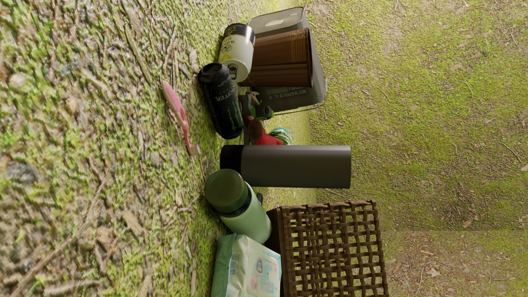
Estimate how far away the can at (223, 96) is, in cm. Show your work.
Opposite edges: (210, 63), (231, 139)
True size across the line of sight ≈ 13.6 cm
Apparent size = √((231 - 210)² + (139 - 63)²) = 79 px
Focal length ≈ 380 px
Depth = focal length × true size / apparent size = 380 × 13.6 / 79 = 65.4 cm
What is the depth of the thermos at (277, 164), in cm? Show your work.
Opposite edges: (219, 166), (350, 166)
True size across the line of sight ≈ 25.3 cm
Apparent size = 350 - 219 = 131 px
Depth = focal length × true size / apparent size = 380 × 25.3 / 131 = 73.4 cm
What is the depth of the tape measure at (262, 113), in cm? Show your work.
Opposite edges: (251, 113), (274, 113)
True size across the line of sight ≈ 5.7 cm
Apparent size = 274 - 251 = 23 px
Depth = focal length × true size / apparent size = 380 × 5.7 / 23 = 94.2 cm
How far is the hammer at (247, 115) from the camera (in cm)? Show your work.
Opposite edges: (246, 93), (252, 144)
True size across the line of sight ≈ 10.0 cm
Apparent size = √((252 - 246)² + (144 - 93)²) = 51 px
Depth = focal length × true size / apparent size = 380 × 10.0 / 51 = 74.5 cm
